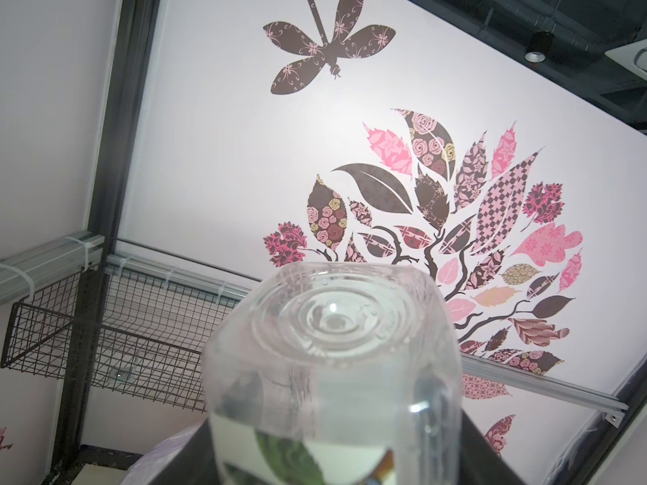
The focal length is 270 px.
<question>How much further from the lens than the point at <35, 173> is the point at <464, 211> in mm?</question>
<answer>177 millimetres</answer>
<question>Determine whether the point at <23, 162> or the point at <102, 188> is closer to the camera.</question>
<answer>The point at <23, 162></answer>
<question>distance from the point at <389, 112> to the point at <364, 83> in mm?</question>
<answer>61 millimetres</answer>
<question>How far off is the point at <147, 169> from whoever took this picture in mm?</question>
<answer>460 millimetres</answer>
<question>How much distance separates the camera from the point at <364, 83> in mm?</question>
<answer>439 millimetres</answer>
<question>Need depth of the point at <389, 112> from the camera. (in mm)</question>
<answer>454 millimetres</answer>
